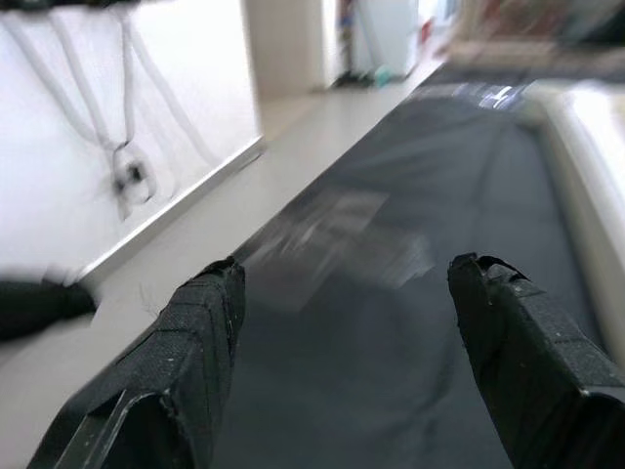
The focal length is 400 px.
Question: Roughly how far is point (198,295) from point (416,179) in the actual scene in millimetres? Leave out the unit.
Answer: 349

Question: Distance from camera: which is greater, point (533,141) or point (303,259)?
Answer: point (533,141)

Question: depth from camera for point (416,179)
Report lengths in millimetres. Leave out the unit.
Answer: 403

Question: What distance separates point (356,245) from the camera in millimetres? Leave out the unit.
Answer: 314

